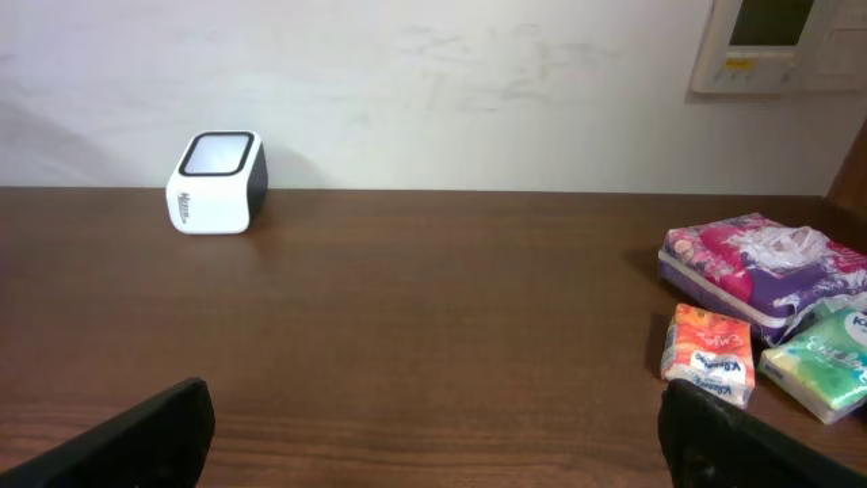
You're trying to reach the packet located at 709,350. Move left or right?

Right, I think.

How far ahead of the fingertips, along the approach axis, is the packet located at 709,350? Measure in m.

Close to 0.190 m.

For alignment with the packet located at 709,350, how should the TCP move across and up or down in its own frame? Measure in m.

The gripper should go 0.205 m right and 0.135 m down.

